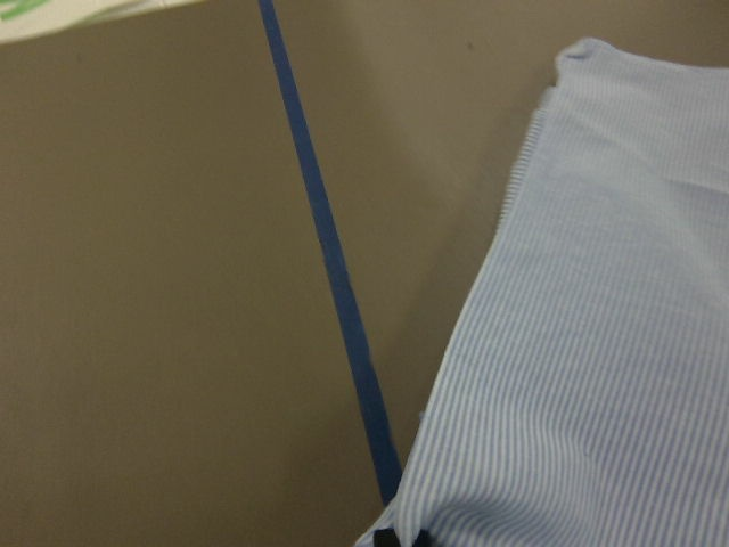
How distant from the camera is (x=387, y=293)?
246mm

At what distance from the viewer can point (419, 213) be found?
26.7 centimetres

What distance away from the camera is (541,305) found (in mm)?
241

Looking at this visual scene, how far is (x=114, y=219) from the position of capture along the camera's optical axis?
0.28 metres

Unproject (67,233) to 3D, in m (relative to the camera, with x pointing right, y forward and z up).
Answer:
(-0.153, 0.273, 0.023)

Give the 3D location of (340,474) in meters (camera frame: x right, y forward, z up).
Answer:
(-0.010, 0.210, -0.079)

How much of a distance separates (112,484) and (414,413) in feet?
0.41

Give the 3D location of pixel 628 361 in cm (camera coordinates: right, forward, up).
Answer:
(11.3, 22.7, -3.7)

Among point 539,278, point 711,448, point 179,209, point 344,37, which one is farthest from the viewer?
point 344,37

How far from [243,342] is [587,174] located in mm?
191

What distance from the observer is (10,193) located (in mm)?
280

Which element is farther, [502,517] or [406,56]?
[406,56]

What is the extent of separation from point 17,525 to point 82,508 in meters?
0.03

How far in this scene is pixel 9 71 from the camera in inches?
13.20

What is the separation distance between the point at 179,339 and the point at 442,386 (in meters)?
0.12

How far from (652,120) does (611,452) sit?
0.617 feet

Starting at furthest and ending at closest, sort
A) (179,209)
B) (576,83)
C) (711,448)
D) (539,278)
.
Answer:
(576,83)
(179,209)
(539,278)
(711,448)

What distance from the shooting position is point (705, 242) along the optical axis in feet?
0.82

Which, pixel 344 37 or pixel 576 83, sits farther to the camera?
pixel 344 37

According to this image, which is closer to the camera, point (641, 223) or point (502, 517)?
point (502, 517)

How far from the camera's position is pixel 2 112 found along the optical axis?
31.0 cm

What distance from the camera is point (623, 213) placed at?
258 mm

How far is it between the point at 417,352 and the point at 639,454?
95 millimetres
